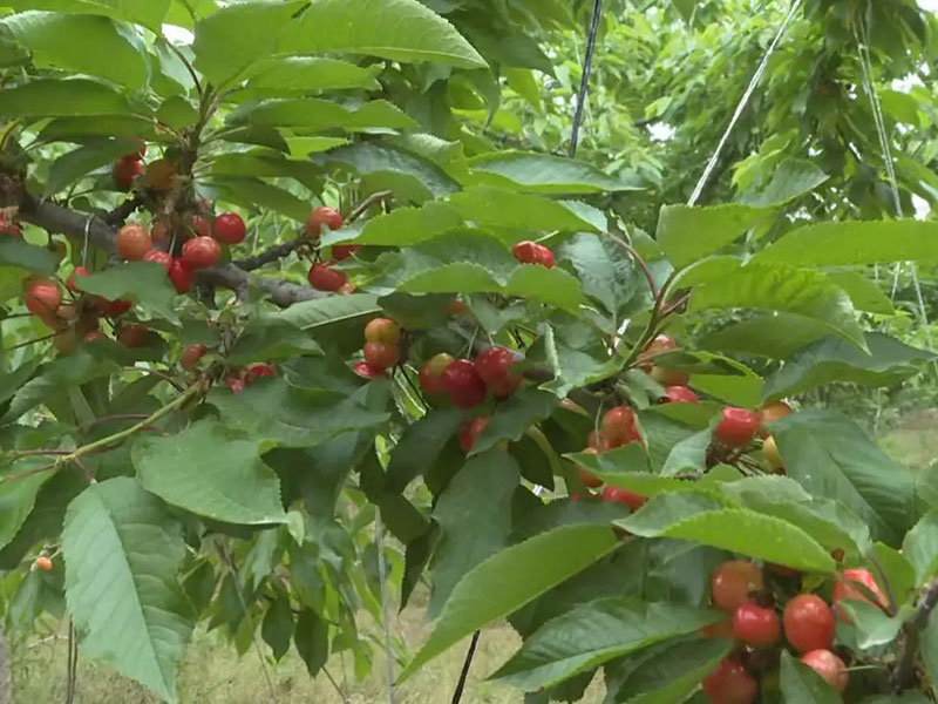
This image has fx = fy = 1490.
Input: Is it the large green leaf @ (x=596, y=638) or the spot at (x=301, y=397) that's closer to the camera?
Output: The large green leaf @ (x=596, y=638) is closest.
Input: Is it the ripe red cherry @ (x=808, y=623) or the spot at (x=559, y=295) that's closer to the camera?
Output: The ripe red cherry @ (x=808, y=623) is closest.
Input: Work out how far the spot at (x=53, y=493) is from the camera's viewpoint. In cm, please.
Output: 68.3 centimetres.
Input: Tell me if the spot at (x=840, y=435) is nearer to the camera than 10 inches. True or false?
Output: False.
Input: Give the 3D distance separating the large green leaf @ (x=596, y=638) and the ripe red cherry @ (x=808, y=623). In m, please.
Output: It's about 0.077 metres.
